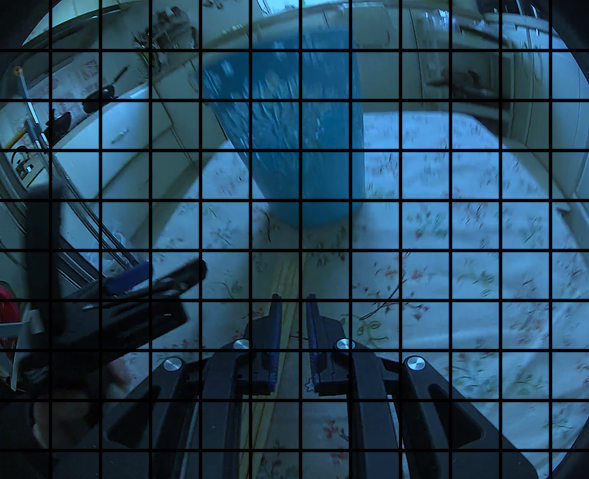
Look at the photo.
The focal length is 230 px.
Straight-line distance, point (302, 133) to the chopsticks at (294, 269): 10.1 centimeters.
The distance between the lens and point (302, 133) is 13.0 centimeters.
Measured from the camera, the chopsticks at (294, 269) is 17.9 centimeters away.
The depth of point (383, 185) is 21.6 centimeters.
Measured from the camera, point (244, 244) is 21.4 centimeters away.
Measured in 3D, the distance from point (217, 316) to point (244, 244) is 7.5 centimeters.
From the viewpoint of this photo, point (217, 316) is 16.8 centimeters away.
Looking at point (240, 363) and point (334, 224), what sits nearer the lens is point (240, 363).
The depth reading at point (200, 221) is 26.0 centimeters.
